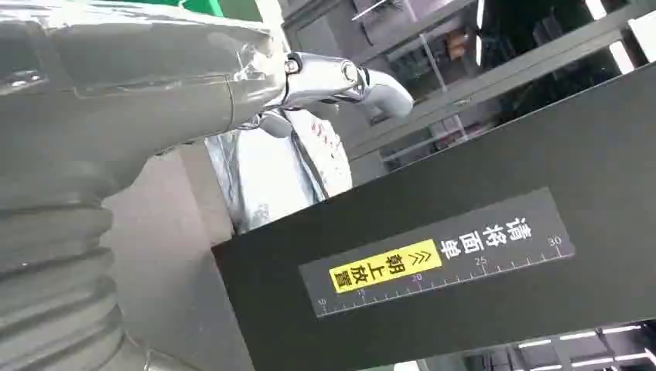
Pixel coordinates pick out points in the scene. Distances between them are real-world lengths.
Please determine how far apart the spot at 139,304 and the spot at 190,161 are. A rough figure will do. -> 157 mm
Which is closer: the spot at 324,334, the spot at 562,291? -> The spot at 562,291
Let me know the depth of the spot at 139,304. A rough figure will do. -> 249 mm
